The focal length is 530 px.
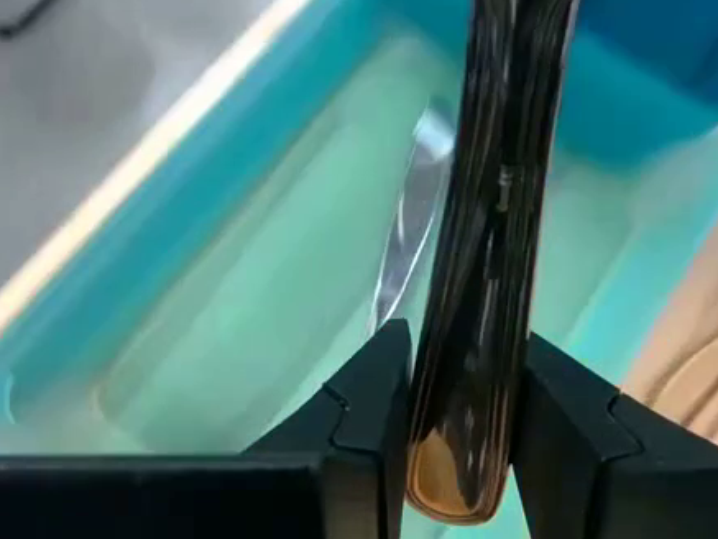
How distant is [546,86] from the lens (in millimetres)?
78

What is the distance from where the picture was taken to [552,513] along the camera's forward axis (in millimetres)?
74

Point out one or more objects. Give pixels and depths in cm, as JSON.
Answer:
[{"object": "slim dark utensil", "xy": [478, 209], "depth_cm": 8.2}]

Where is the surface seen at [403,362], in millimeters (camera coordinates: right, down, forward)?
(7, 15, 86)

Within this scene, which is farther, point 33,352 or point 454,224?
point 33,352

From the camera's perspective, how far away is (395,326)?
4.05 inches

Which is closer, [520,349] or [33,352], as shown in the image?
[520,349]

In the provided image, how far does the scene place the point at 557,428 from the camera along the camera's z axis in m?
0.071

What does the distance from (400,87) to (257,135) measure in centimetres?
8.2

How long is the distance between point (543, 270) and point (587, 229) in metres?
0.033

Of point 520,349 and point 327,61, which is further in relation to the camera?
point 327,61

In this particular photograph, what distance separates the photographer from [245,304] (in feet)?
0.847

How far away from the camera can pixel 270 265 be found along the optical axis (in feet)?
0.860

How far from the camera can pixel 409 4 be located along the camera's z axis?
0.858ft

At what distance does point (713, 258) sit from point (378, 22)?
0.692 ft

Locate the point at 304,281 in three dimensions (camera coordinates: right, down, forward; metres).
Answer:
(-0.025, 0.006, 0.260)

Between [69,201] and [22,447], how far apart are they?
1.152 metres

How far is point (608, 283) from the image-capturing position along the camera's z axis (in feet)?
0.831
